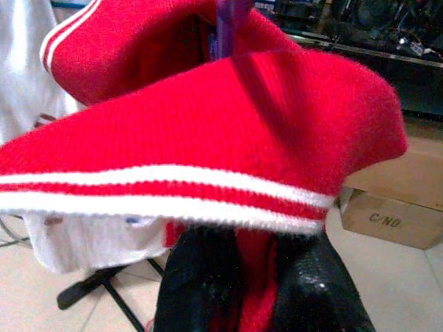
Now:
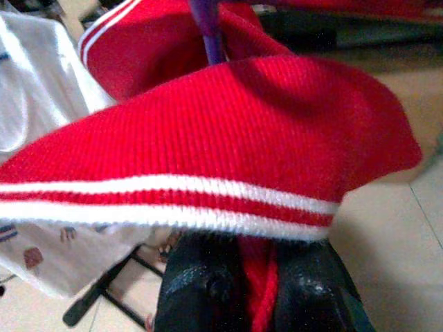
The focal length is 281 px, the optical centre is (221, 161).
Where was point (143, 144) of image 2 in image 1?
moved
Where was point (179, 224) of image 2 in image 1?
on the gripper
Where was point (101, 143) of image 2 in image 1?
moved
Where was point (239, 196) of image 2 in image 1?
moved
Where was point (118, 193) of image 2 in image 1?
moved
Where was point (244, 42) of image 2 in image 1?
moved
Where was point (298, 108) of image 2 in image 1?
moved
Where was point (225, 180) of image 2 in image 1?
moved
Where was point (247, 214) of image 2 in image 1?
moved
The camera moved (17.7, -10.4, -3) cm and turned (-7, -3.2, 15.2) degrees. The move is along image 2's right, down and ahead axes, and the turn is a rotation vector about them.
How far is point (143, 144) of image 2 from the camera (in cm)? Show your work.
In image 1: it moved, so can't triangulate
Depth ~ 5.4 cm
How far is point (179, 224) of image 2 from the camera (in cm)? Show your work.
In image 1: it moves with the camera, so can't triangulate
Depth ~ 5.0 cm
